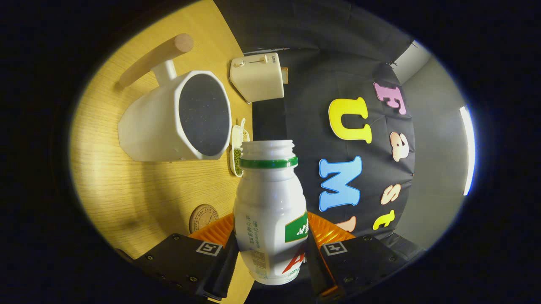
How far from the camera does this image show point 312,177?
683 mm

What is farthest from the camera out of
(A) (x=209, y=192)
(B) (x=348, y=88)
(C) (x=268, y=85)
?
(B) (x=348, y=88)

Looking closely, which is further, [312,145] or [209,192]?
[312,145]

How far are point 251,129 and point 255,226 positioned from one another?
53.6cm

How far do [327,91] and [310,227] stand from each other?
75.8 centimetres

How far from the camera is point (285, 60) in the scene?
2.050 feet

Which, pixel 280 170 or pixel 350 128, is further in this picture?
pixel 350 128

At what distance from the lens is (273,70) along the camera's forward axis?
309mm

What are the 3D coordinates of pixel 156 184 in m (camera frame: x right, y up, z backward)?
(-0.130, -0.034, -0.110)

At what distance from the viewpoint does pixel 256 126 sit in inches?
26.98

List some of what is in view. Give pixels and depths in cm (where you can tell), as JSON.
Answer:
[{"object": "bottle", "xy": [270, 202], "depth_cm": 8.0}, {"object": "table", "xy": [139, 185]}, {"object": "long wooden handle", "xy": [156, 59]}]

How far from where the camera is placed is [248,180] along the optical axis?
0.088 metres

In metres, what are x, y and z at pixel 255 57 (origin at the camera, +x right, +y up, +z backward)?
(-0.051, 0.331, -0.293)

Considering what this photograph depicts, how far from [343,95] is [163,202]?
856 millimetres

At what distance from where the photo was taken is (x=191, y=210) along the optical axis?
0.166 metres

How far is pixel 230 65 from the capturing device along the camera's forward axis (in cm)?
32.0

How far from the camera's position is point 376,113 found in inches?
24.05

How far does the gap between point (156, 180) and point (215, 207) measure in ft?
0.486
